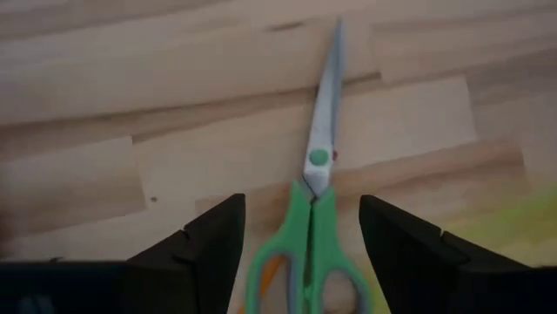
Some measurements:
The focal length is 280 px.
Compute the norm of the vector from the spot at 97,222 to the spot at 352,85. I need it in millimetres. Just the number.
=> 176
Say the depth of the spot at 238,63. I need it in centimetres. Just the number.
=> 16.8
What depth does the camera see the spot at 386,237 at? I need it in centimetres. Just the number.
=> 8.3
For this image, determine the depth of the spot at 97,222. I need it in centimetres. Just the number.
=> 16.9
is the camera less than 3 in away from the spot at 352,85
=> no
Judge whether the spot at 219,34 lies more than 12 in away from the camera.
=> no
